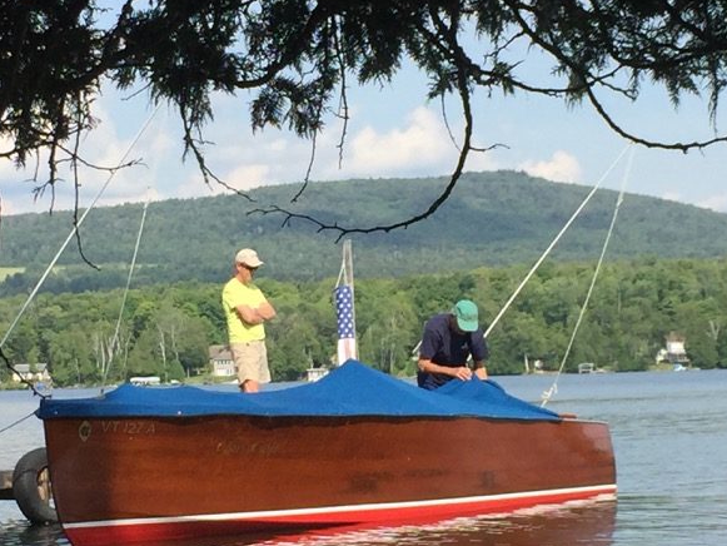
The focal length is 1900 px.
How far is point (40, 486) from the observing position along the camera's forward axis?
722 inches

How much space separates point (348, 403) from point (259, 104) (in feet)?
24.7

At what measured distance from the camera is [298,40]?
777cm

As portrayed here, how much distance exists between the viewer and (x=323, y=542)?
610 inches

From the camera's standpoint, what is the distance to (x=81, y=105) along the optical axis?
26.0ft

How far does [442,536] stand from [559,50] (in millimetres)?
9143

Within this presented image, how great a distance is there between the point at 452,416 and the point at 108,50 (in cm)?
890

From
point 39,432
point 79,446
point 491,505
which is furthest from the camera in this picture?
point 39,432

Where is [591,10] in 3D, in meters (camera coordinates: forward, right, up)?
(7.26, 0.87, 1.00)

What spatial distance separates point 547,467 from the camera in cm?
1784

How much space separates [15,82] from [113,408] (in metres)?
7.65

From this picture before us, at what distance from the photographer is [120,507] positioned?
15.0m

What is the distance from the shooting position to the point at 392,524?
54.0 feet

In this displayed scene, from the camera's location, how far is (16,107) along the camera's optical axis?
25.4ft

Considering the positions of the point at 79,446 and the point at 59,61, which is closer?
the point at 59,61

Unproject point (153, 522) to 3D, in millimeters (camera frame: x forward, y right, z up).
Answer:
(15144, -1678, -1993)

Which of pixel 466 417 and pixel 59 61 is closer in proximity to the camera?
pixel 59 61

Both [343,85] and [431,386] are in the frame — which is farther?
[431,386]

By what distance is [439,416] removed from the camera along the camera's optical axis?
52.5 feet

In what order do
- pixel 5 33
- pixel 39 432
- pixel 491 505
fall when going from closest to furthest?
pixel 5 33
pixel 491 505
pixel 39 432

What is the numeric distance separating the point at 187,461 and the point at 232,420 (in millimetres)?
479

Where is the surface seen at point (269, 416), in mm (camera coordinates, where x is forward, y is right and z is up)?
(15012, -742, -1133)

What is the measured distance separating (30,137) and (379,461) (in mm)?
8581
